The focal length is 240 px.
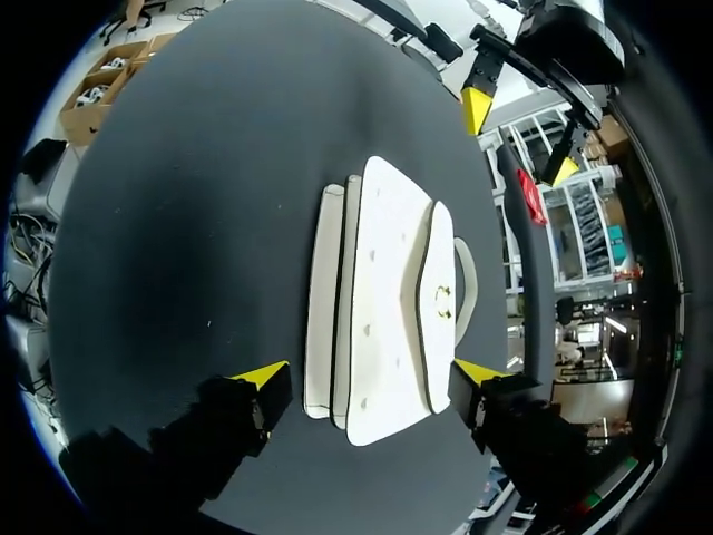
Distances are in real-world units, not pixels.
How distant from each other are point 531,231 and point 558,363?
20.598 feet

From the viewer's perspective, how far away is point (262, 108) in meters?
0.165

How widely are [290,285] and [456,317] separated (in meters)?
0.236

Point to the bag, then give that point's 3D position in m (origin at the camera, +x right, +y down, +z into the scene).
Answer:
(383, 300), at (0.009, 0.015, 0.151)

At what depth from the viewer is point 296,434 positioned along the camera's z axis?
5.93 inches

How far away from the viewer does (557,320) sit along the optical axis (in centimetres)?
135.2

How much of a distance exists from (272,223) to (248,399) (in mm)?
133

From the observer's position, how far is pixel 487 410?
0.220 ft

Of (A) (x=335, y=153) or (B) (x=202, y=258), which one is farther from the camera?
(A) (x=335, y=153)

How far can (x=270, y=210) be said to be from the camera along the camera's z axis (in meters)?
0.166

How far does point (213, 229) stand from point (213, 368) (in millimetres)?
95

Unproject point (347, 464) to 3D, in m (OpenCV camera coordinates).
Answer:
(-0.022, 0.178, 0.172)

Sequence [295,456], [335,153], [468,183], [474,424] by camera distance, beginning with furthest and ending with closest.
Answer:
[468,183]
[335,153]
[295,456]
[474,424]

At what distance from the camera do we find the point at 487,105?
131 mm

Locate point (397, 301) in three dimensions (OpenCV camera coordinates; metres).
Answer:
(0.018, 0.016, 0.159)

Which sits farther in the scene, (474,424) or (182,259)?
(182,259)

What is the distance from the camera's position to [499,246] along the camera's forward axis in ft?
1.581

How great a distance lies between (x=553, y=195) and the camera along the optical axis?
91.44 inches
